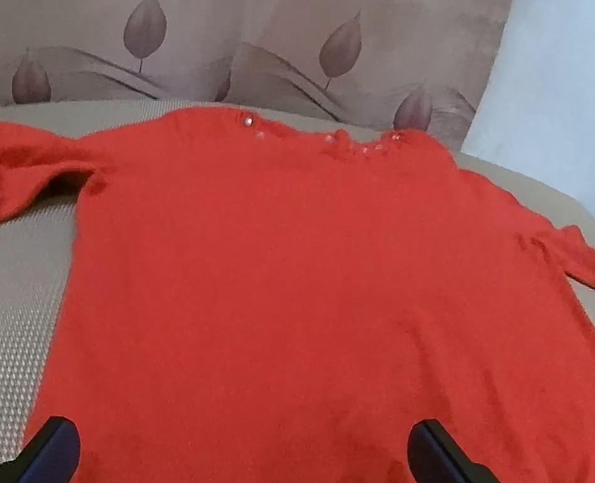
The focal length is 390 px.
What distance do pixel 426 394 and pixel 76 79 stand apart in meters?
0.518

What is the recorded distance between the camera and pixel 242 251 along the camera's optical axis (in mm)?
212

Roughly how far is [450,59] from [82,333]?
22.09 inches

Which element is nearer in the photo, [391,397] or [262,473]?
[262,473]

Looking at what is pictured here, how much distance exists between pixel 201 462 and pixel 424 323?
0.136 m

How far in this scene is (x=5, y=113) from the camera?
0.375m

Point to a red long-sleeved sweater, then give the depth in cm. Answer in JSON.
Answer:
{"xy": [292, 309], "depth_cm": 18.5}

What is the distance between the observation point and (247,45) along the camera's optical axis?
444 millimetres

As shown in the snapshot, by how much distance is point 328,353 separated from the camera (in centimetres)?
16.9

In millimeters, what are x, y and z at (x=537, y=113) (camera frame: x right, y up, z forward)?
(409, 230, 553)

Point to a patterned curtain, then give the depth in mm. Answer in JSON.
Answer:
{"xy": [178, 5], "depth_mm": 404}

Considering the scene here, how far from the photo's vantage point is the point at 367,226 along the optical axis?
263 millimetres

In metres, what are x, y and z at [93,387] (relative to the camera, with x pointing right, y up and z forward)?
(-0.076, -0.053, 0.125)

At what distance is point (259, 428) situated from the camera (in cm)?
13.1

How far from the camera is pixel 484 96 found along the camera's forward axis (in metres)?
0.536

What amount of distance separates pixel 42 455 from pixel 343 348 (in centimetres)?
13.3

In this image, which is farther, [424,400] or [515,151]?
[515,151]

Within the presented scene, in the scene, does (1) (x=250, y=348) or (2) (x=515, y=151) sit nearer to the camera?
(1) (x=250, y=348)

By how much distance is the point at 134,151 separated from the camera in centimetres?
27.8
